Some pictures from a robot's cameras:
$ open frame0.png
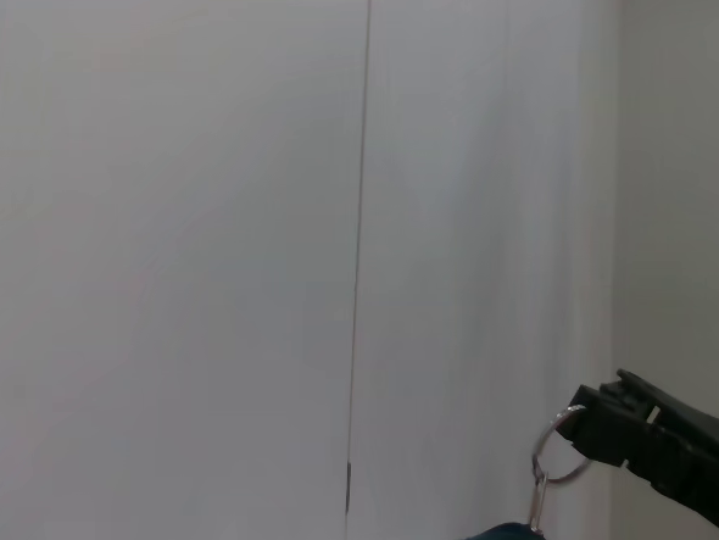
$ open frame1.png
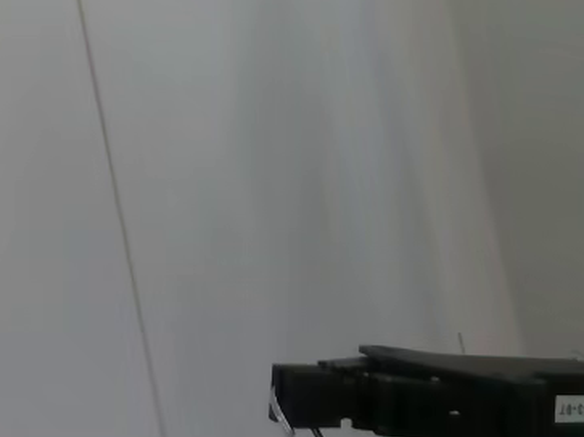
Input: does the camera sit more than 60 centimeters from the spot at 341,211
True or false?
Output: True.
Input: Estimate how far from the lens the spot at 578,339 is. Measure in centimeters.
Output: Maybe 158.0 centimeters.
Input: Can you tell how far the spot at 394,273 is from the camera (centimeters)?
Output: Roughly 114.8 centimeters from the viewpoint.
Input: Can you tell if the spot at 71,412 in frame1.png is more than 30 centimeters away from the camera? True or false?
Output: True.
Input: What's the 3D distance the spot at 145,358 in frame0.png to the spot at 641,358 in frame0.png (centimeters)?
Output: 128.2 centimeters
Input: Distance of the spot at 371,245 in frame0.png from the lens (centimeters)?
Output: I'd say 68.1 centimeters.
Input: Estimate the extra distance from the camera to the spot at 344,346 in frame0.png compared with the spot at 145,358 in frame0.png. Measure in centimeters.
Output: Looks like 19.5 centimeters.
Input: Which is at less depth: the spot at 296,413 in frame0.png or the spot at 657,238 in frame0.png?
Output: The spot at 296,413 in frame0.png, by the look of it.
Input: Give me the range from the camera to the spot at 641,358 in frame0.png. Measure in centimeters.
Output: Looks like 151.6 centimeters.
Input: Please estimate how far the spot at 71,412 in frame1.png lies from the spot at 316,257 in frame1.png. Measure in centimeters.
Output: Roughly 41.2 centimeters.
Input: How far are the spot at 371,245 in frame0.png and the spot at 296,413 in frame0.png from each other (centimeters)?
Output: roughly 17.7 centimeters
